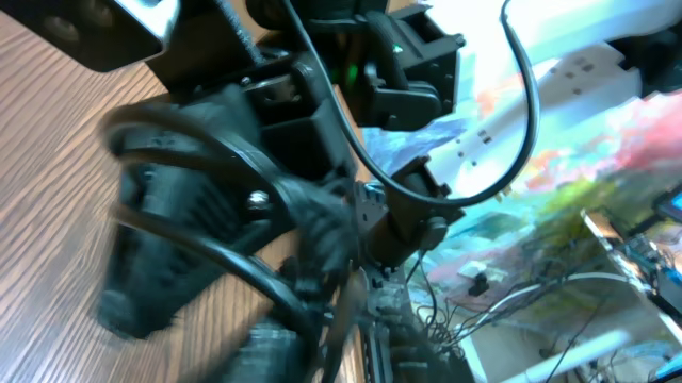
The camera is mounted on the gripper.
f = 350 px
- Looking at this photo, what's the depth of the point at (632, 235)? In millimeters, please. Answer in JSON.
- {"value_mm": 1260}
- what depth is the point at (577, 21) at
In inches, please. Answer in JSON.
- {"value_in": 10.0}
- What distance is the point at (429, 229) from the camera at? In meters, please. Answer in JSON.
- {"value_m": 0.374}
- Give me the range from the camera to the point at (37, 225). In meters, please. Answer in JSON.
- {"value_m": 0.310}
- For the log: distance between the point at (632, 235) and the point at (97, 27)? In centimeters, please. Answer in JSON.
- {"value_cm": 163.8}
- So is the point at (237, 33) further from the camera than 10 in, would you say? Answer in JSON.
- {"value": false}
